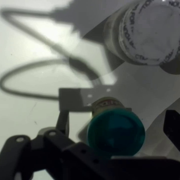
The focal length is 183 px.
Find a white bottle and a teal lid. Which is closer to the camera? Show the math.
White bottle: pixel (155, 32), depth ≈ 10.8 cm
Teal lid: pixel (115, 131), depth ≈ 16.3 cm
Compare the depths: 10.8 < 16.3
Closer to the camera: white bottle
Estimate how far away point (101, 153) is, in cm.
16.6
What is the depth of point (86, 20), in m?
0.186
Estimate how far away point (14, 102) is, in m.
0.212
